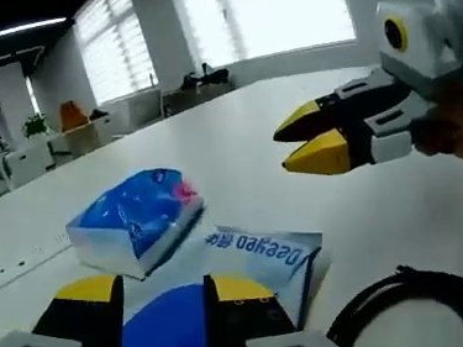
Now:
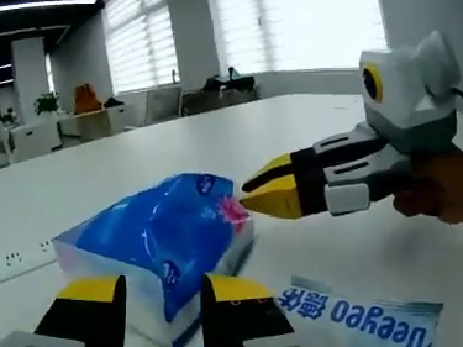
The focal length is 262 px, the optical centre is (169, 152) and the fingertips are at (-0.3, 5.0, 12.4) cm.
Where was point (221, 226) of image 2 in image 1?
[172, 203]
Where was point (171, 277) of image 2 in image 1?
[136, 232]
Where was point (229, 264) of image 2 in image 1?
[181, 225]
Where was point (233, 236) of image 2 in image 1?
[183, 208]
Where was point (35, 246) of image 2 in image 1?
[51, 241]
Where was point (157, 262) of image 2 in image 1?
[127, 224]
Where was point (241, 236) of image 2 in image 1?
[189, 208]
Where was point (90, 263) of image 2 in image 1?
[93, 235]
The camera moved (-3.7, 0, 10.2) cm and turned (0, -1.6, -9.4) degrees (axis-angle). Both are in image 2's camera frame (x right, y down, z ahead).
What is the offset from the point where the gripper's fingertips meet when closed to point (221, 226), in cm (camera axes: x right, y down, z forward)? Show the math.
In image 1: (172, 203)
Lens distortion: small
With the camera's turn undone = (172, 203) rotated by (0, 1.6, 9.4) degrees = (171, 203)
Disparity in x = 171 - 221 = -50 px
Pixels from centre = 171 - 169 = 2 px
Depth = (focal length × move right - pixels from centre × move ahead) / disparity = (262 × (-3.7) - 2 × 10.2) / (-50) = (-969.4 - 20.4) / (-50) = -989.8 / (-50) = 19.8 cm
Right of the camera ≈ 4.1 cm
Down from the camera ≈ 5.8 cm
From the fingertips = (right, down, depth) - fingertips = (4.1, 5.8, 19.8) - (-0.3, 5.0, 12.4) = (4.4, 0.8, 7.4) cm
Between the fingers? no
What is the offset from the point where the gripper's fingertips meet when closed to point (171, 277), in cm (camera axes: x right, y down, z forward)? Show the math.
In image 1: (136, 232)
Lens distortion: too large to triangulate
Estimated depth ≈ 13.2 cm
Right of the camera ≈ 0.1 cm
Down from the camera ≈ 6.8 cm
From the fingertips = (right, down, depth) - fingertips = (0.1, 6.8, 13.2) - (-0.3, 5.0, 12.4) = (0.4, 1.8, 0.8) cm
Between the fingers? maybe
